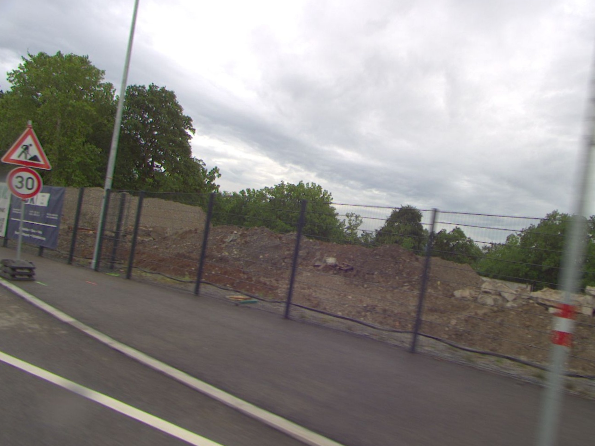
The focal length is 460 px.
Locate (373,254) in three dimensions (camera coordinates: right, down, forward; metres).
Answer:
(4.24, 1.66, 24.81)

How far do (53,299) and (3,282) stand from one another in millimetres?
1989

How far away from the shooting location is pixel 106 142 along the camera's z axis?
80475mm

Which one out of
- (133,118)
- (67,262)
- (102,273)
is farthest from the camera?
(133,118)

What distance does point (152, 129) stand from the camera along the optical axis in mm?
71301

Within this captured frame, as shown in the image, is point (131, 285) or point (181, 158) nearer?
point (131, 285)

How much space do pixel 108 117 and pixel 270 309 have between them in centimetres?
6364

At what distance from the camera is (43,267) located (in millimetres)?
11739

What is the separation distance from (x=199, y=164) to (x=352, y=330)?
220ft

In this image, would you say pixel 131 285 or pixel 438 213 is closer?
pixel 438 213

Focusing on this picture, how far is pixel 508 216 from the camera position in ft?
19.5

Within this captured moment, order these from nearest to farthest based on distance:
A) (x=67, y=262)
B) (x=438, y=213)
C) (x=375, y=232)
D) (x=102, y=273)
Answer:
(x=438, y=213)
(x=375, y=232)
(x=102, y=273)
(x=67, y=262)

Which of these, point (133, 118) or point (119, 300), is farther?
point (133, 118)

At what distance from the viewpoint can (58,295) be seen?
8002mm

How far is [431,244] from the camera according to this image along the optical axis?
6.54m

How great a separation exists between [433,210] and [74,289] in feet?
22.4

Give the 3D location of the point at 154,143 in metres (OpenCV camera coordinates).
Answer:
(-21.03, -11.23, 70.40)

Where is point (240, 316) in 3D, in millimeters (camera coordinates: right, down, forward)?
(-979, 1565, 7930)

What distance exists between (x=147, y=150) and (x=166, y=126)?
221 inches

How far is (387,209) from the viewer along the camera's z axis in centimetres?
701

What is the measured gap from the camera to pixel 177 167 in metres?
68.4

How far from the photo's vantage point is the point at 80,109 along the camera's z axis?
60638mm

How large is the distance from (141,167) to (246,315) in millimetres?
69281
